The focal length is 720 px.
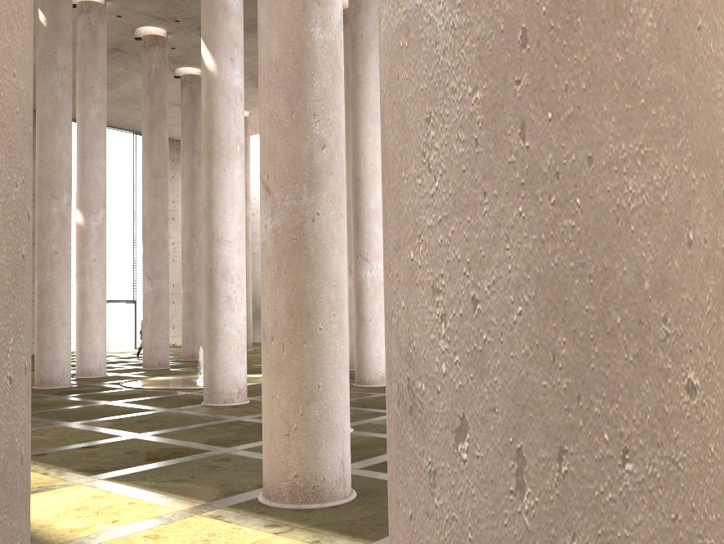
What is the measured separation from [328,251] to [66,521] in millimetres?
3090

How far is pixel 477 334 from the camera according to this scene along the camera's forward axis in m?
1.41

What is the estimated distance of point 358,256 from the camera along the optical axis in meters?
16.1

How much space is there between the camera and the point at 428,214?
4.92ft

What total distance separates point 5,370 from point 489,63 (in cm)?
167

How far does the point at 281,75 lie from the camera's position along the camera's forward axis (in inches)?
252

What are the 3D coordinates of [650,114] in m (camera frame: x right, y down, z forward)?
(0.54, -0.30, 1.37)

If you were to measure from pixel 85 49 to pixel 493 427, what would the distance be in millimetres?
21008

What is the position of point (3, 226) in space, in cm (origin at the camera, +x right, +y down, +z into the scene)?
(-107, -14, 217)

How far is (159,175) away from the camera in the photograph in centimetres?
2224

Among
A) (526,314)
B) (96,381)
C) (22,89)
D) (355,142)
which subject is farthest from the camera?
(96,381)

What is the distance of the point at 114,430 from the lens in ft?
34.3

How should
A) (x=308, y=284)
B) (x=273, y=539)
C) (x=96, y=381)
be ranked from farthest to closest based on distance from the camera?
1. (x=96, y=381)
2. (x=308, y=284)
3. (x=273, y=539)

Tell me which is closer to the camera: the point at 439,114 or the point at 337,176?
the point at 439,114

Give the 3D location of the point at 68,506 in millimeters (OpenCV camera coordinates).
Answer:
(-2576, 2056, 6352)

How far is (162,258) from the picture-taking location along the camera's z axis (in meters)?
22.2

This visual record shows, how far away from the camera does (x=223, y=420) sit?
36.8ft

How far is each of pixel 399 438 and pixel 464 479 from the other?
216 millimetres

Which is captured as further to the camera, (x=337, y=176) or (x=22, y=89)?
(x=337, y=176)

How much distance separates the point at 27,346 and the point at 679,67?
201cm

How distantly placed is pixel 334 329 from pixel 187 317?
20260 millimetres

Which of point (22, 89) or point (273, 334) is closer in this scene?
point (22, 89)

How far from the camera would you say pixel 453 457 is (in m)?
1.43
